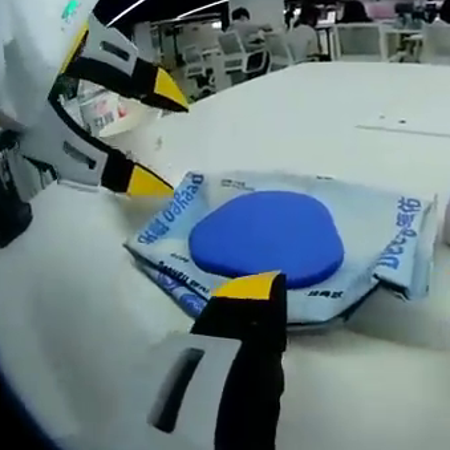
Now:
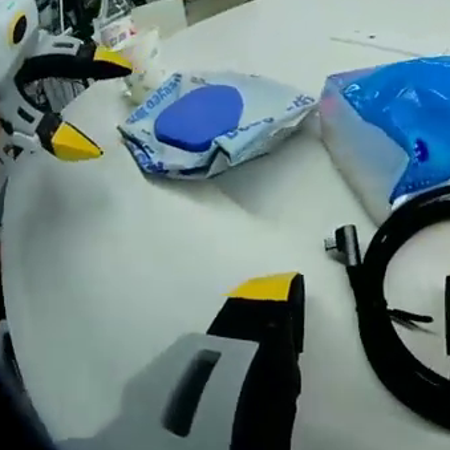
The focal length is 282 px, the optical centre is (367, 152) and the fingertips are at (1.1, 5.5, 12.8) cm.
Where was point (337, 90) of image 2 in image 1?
out of view
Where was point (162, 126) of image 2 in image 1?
[205, 249]
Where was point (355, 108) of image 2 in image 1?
out of view
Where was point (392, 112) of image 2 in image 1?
out of view
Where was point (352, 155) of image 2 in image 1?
out of view
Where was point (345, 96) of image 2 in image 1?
out of view
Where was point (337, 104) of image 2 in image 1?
out of view
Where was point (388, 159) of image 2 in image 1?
out of view
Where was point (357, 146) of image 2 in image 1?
out of view
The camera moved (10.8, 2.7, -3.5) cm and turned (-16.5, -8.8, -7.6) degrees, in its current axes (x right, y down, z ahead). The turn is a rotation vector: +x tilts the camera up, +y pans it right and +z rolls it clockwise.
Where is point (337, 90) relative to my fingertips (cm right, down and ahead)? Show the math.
In image 1: out of view, so can't triangulate
Depth by eye ≈ 17.0 cm
Right of the camera = (x - centre x) · depth / focal length = (337 - 367) · 17.0 / 282 = -1.8 cm
Down from the camera = (y - centre y) · depth / focal length = (90 - 152) · 17.0 / 282 = -3.7 cm
Offset = (right, down, depth) - fingertips = (-1.8, -3.7, 17.0) - (1.1, 5.5, 12.8) = (-2.9, -9.2, 4.2) cm
Between the fingers? no
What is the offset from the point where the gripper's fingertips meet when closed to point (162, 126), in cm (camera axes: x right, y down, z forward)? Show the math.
In image 1: (205, 249)
Lens distortion: too large to triangulate
Depth by eye ≈ 20.5 cm
Right of the camera ≈ -18.6 cm
Down from the camera ≈ -2.3 cm
Offset = (right, down, depth) - fingertips = (-18.6, -2.3, 20.5) - (1.1, 5.5, 12.8) = (-19.7, -7.8, 7.7) cm
Between the fingers? no
